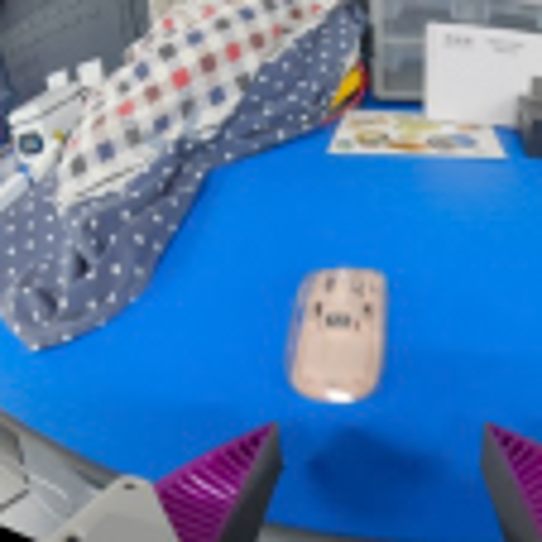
Would you say the spot at column 328, row 534 sits under 7 centimetres away from the camera? True or false? -> False
How far is the spot at column 170, row 155 from where the picture was taken? Reply in plain English. -> From the viewpoint of this photo, the spot at column 170, row 155 is 44.6 centimetres away.
which is nearer, the spot at column 151, row 203 or the spot at column 347, row 338
Reply in plain English. -> Of the spot at column 151, row 203 and the spot at column 347, row 338, the camera is closer to the spot at column 347, row 338.
